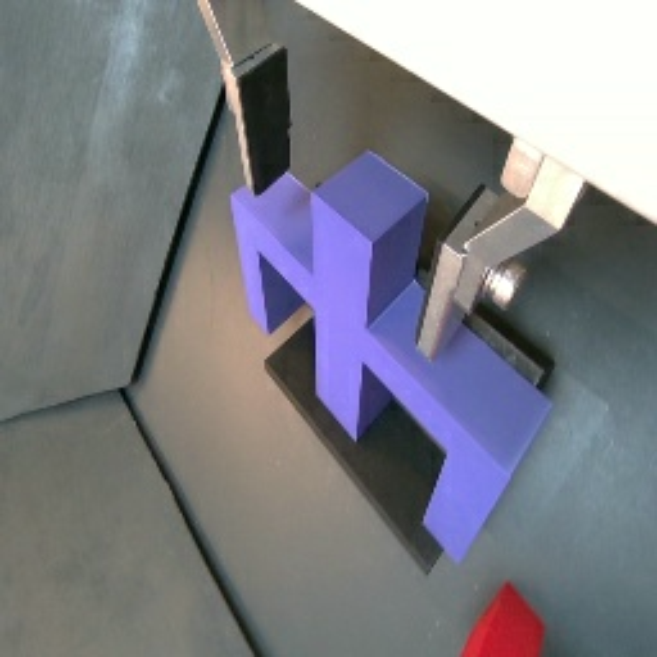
**Question:** Compute the depth of the spot at x=304, y=250 in camera coordinates. I need it in cm. Leave out the unit.
**Answer:** 18.0

**Question:** Which has the larger distance to the camera, the spot at x=157, y=535 or the spot at x=268, y=111?
**Answer:** spot at x=157, y=535

**Question:** Checking: how far is the spot at x=340, y=504 from my camera right now in cm? Leave out the unit.
**Answer:** 24.7

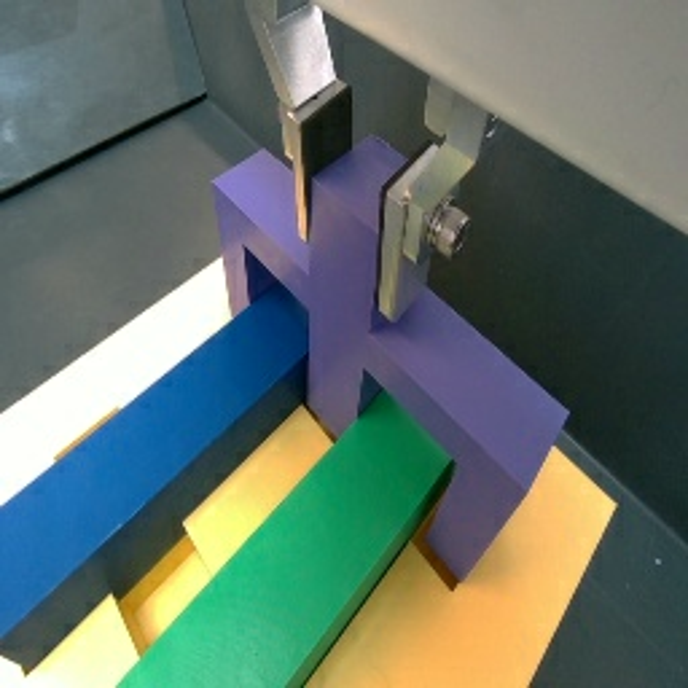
**Question:** Compute the depth of the spot at x=584, y=487 in camera coordinates. I need it in cm. Leave out the unit.
**Answer:** 19.7

**Question:** Which has the larger distance to the camera, the spot at x=305, y=665 or the spot at x=57, y=227?
**Answer:** spot at x=57, y=227

**Question:** Checking: how far is the spot at x=38, y=243 from my camera right now in cm? Leave out the unit.
**Answer:** 34.7

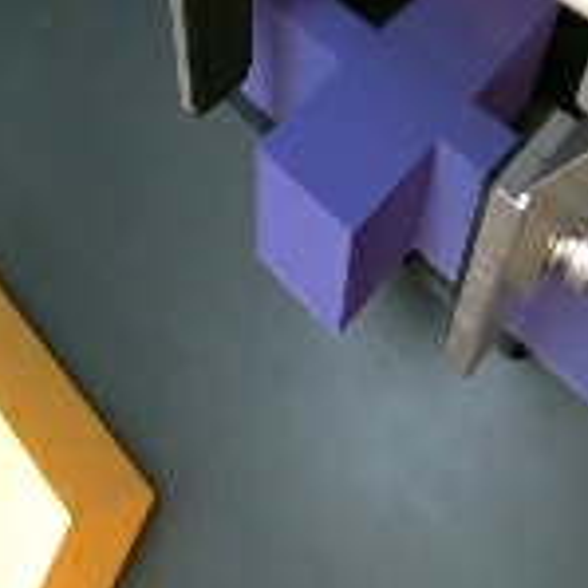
**Question:** Compute the depth of the spot at x=73, y=171 in camera coordinates. I need it in cm. Leave out the unit.
**Answer:** 29.8

**Question:** Which has the larger distance to the camera, the spot at x=353, y=222 or the spot at x=80, y=175?
**Answer:** spot at x=80, y=175

**Question:** Checking: how far is the spot at x=455, y=222 from my camera right now in cm? Leave out the unit.
**Answer:** 16.3

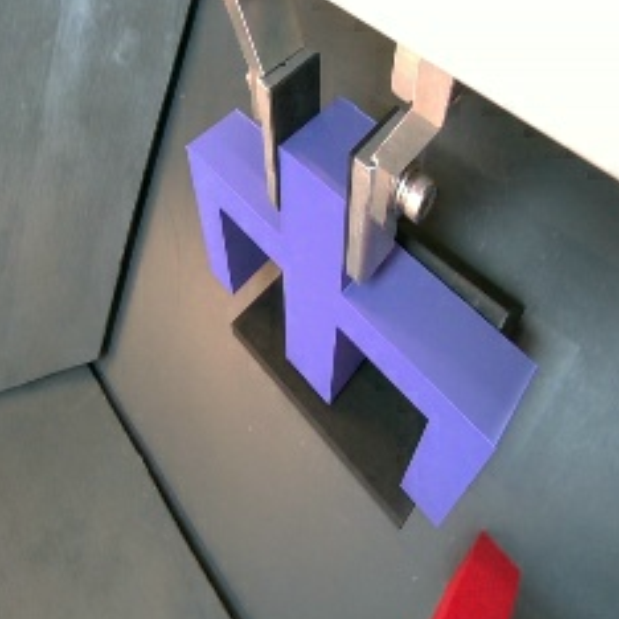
**Question:** Compute the depth of the spot at x=154, y=548 in camera coordinates. I need it in cm. Leave out the unit.
**Answer:** 30.7

**Question:** Which has the larger distance to the camera, the spot at x=451, y=268 or the spot at x=191, y=244?
**Answer:** spot at x=191, y=244

**Question:** Checking: how far is the spot at x=64, y=615 from my camera right now in cm? Leave out the unit.
**Answer:** 29.0

